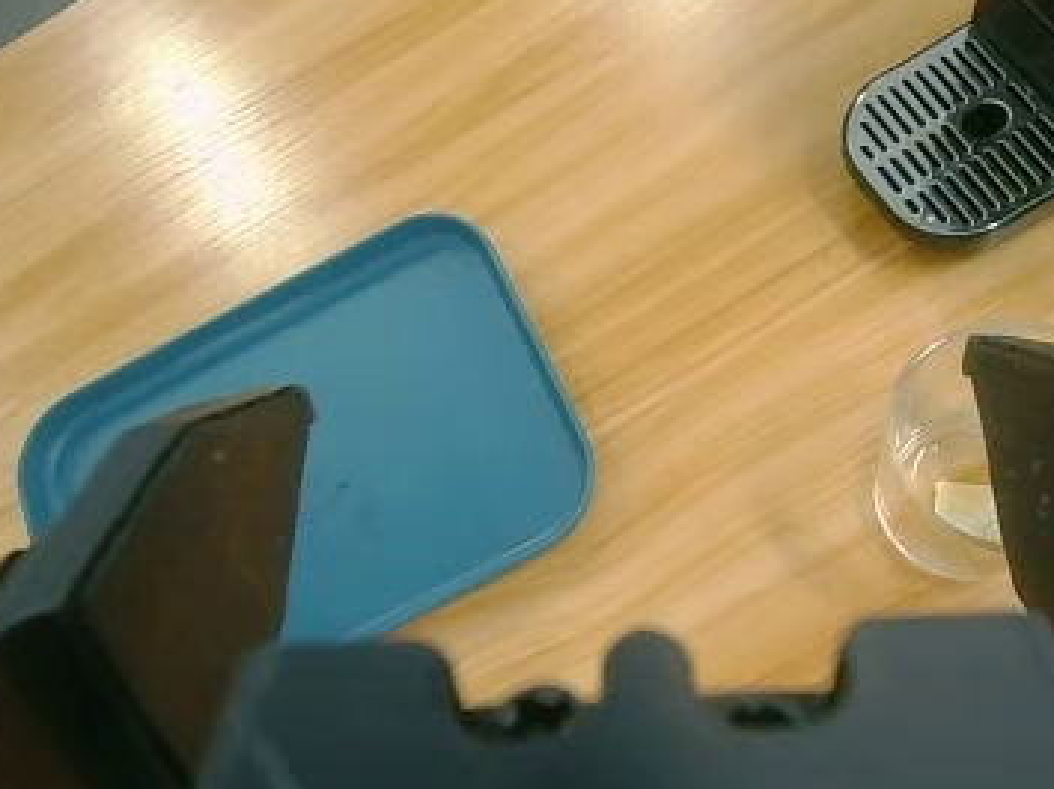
If someone blew on the grille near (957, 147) from the side facing the middle of the photo, which way would it drift in the image, left or right?
Options: left | right
Answer:
right
If this photo were placed immediately to the right of another photo, would the grille be closer to the join than to this photo's outer edge?
Options: no | yes
Answer:
no
